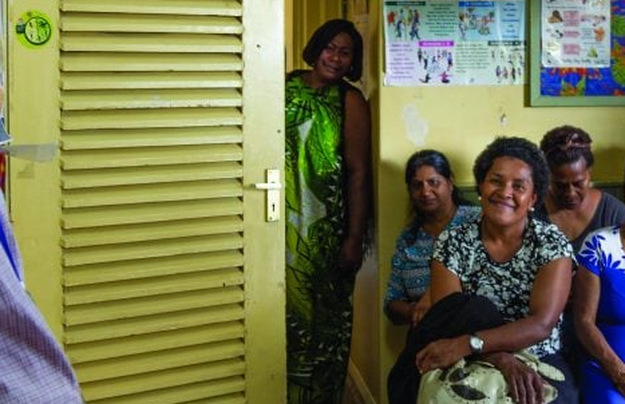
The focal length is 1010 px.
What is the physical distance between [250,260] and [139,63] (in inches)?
22.1

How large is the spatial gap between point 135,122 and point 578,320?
1294 millimetres

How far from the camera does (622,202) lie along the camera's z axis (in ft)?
11.8

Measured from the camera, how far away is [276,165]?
261cm

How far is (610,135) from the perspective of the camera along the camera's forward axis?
12.1 ft

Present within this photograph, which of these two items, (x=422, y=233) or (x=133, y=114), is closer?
(x=133, y=114)

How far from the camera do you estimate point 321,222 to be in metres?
3.72

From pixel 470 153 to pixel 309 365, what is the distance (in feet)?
3.31

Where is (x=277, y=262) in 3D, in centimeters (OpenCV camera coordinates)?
(-9, 16, 264)

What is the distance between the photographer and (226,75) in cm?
255

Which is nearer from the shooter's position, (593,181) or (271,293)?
(271,293)

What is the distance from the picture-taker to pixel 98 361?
2.48m

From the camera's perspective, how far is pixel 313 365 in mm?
3840

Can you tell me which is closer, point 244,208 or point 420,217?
point 244,208

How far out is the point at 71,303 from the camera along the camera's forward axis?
2440mm

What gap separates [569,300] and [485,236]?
12.7 inches

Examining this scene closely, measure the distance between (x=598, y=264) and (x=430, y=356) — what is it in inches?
22.6

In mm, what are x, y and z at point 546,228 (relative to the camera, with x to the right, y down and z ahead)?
(641, 72, 2715)

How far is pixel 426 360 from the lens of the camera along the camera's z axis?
2.57 metres

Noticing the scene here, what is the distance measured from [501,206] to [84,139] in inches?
42.0

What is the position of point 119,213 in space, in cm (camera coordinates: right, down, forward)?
(-45, 3, 247)
